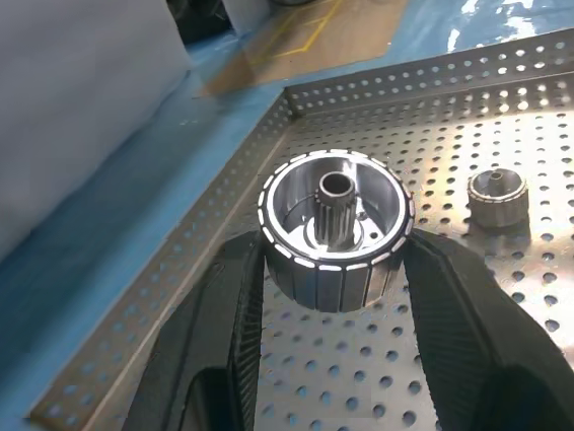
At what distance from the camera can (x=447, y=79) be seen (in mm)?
387

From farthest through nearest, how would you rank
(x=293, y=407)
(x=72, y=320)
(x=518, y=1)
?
(x=518, y=1) > (x=72, y=320) > (x=293, y=407)

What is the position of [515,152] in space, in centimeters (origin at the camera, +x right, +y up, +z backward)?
(17.3, 4.8, -29.5)

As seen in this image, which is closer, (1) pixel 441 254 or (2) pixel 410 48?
(1) pixel 441 254

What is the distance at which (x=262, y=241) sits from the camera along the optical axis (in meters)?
0.10

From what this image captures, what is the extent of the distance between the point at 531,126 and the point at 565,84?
0.06 meters

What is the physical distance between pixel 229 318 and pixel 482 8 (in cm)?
61.1

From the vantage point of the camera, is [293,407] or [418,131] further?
[418,131]

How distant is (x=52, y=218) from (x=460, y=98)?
523 mm

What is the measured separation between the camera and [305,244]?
9.4 cm

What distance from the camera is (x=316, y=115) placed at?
472mm

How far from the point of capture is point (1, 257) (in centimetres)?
47.8

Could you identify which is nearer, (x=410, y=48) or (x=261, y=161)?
(x=261, y=161)

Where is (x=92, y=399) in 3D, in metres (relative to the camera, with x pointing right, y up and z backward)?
(-0.127, -0.120, -0.258)

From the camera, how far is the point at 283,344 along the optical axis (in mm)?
245

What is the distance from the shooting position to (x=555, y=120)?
30.3cm

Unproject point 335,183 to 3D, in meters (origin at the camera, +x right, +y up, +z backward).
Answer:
(0.012, 0.008, -0.099)

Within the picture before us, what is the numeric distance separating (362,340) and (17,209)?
47.5 cm

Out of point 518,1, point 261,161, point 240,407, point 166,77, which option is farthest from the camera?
point 166,77

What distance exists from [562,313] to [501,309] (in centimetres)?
16.5

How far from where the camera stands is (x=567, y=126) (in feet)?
0.96

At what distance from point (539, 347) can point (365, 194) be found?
0.187ft

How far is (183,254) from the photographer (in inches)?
12.86
